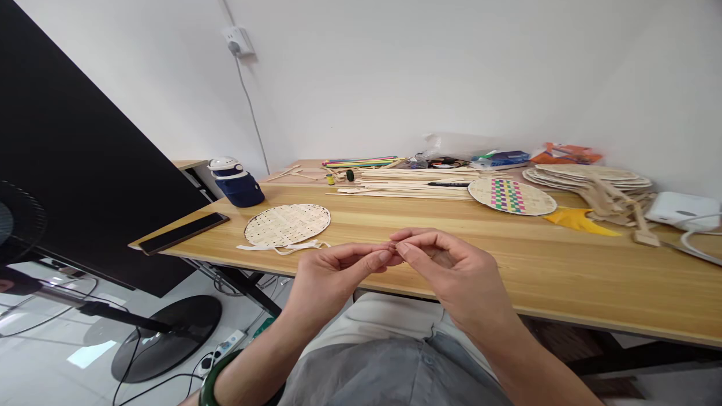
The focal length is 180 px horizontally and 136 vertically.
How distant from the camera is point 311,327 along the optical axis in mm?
148

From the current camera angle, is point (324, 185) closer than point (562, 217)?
No

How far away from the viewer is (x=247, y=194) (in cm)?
52.6

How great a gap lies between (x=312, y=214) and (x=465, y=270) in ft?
1.30

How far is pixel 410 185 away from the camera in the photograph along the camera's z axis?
1.836 feet

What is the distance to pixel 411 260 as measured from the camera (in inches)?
6.40

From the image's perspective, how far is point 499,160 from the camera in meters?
0.64

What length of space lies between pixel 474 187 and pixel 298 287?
0.53 m

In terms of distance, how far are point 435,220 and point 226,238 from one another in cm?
47.9

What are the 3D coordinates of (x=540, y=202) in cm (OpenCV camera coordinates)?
(44.1, -0.2, 44.8)

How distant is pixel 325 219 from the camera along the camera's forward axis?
450mm

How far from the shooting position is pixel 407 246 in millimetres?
176

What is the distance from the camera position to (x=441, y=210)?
0.44 meters

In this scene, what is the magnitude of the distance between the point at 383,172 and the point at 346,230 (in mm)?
327

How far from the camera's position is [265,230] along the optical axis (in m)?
0.42

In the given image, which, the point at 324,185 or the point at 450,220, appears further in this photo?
the point at 324,185

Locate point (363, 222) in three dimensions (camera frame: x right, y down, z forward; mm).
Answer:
(6, 60, 424)

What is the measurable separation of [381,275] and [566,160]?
804 mm

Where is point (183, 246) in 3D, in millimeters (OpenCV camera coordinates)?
(-399, 130, 410)

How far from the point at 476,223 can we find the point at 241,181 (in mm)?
602
